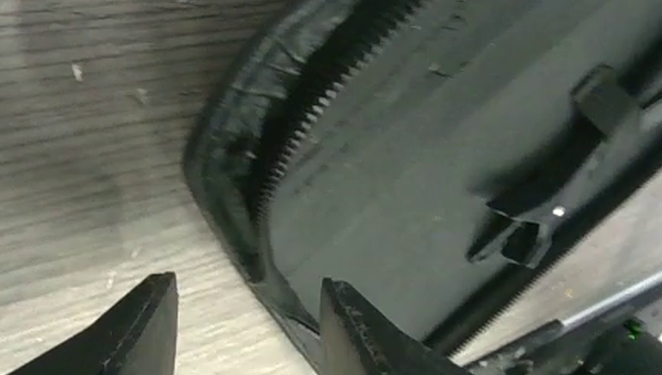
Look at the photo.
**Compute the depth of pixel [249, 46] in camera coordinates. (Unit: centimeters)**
That's 14.2 cm.

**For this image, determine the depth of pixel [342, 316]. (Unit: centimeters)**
It's about 11.5 cm away.

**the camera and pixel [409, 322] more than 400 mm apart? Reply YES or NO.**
NO

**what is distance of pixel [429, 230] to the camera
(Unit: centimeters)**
It's roughly 22.1 cm from the lens.

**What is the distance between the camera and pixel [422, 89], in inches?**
Pixel [422, 89] sits about 7.0 in away.

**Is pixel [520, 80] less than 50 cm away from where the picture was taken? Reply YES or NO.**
YES

